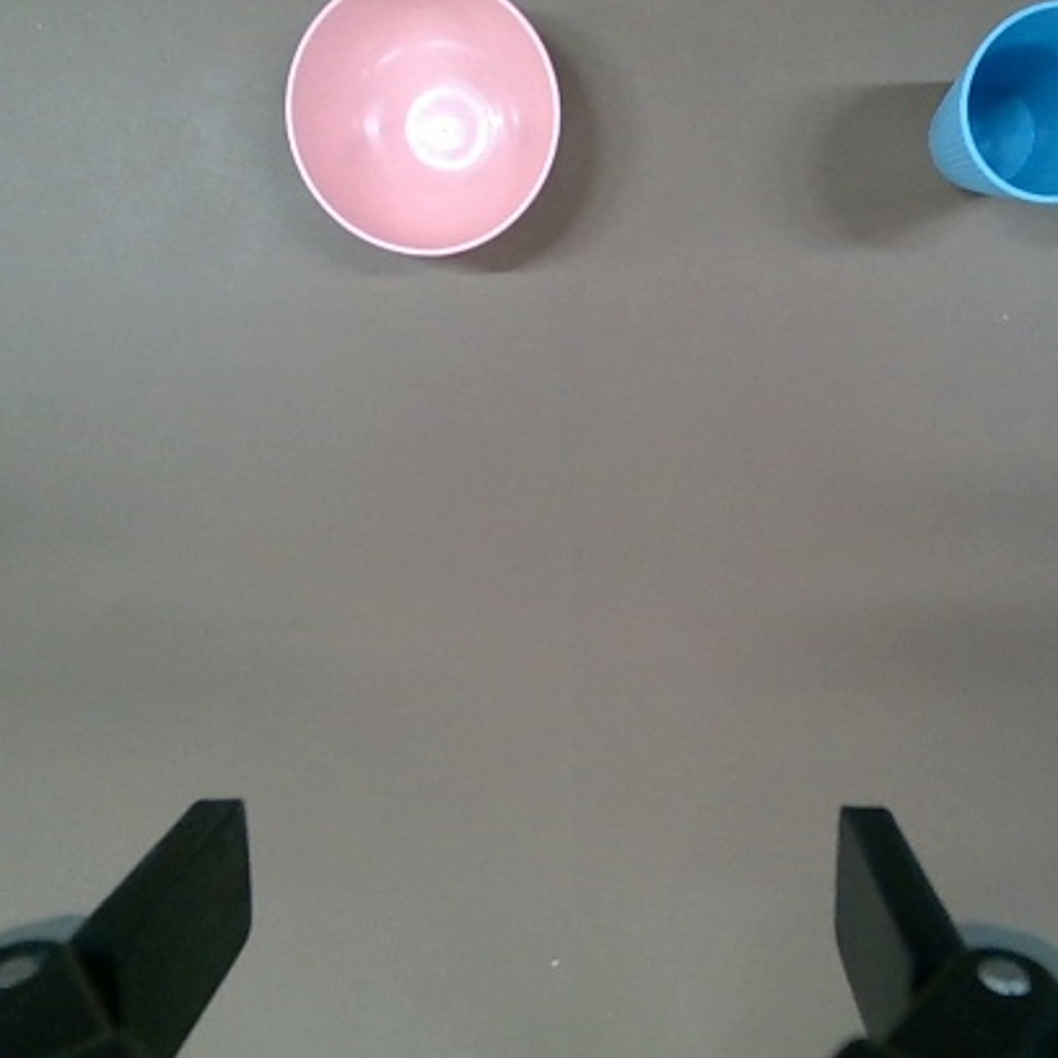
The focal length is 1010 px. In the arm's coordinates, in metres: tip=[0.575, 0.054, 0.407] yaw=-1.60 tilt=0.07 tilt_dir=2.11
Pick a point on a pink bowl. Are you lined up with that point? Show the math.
Pink bowl: at (423, 94)
Where the gripper would land: (633, 459)
Offset right in the image ≈ -0.109 m
Offset up in the image ≈ 0.196 m
Image right, in the arm's axes = (cos(yaw), sin(yaw)) = (cos(-1.60), sin(-1.60)) = (-0.029, -1.000)
Image up, in the arm's axes = (-sin(yaw), cos(yaw)) = (1.000, -0.029)
Move = offset right × image right + offset up × image up = -0.109 × (-0.029, -1.000) + 0.196 × (1.000, -0.029) = (0.199, 0.103) m
New position = tip + move = (0.575, 0.054) + (0.199, 0.103) = (0.774, 0.157) m
Distance to move = √(0.199² + 0.103²) = 0.224 m
Lined up (within 0.02 m)? 0.224 ≥ 0.02, so no
